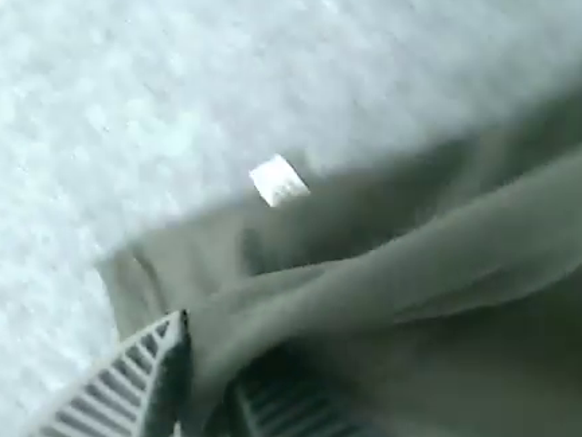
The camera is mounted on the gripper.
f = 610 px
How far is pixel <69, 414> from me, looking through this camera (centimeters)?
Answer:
9.2 cm
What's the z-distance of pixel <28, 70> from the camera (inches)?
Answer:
9.5 in
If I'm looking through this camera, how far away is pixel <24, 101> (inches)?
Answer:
9.4 in
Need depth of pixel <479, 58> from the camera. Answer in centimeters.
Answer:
21.0 cm
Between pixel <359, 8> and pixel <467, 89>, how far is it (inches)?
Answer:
1.9 in
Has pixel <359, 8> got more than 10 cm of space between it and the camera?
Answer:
yes
